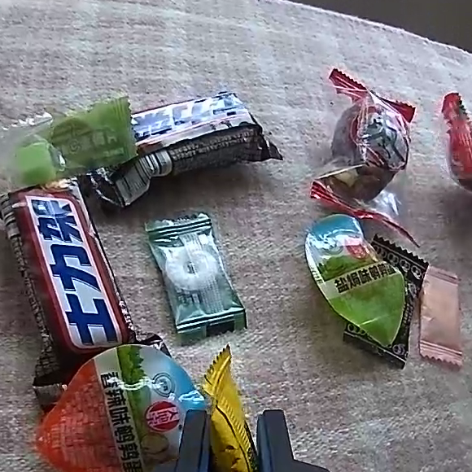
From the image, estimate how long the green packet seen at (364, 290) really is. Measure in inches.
2.0
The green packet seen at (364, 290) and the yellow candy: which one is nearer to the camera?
yellow candy
